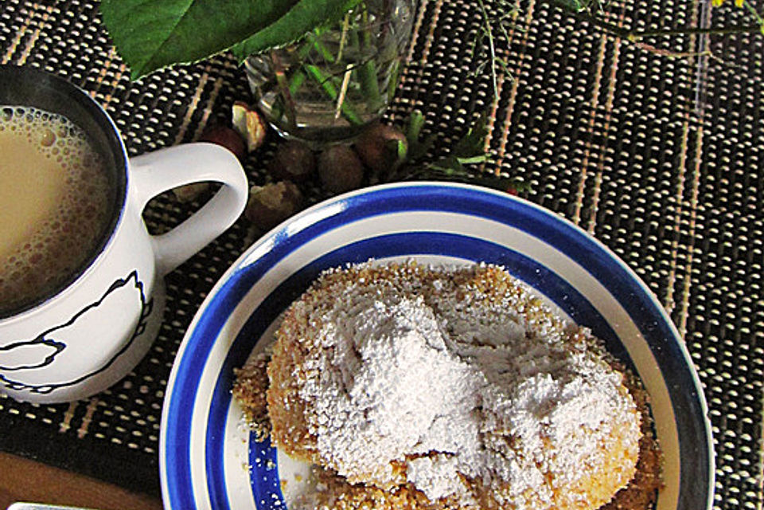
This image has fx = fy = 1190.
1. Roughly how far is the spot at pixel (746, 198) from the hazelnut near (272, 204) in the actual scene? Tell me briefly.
Somewhere around 198 mm.
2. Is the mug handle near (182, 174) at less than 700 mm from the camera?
yes
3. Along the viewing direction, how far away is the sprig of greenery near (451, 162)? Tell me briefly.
The depth is 476 mm.
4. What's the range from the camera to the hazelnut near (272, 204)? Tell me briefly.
472 mm from the camera.
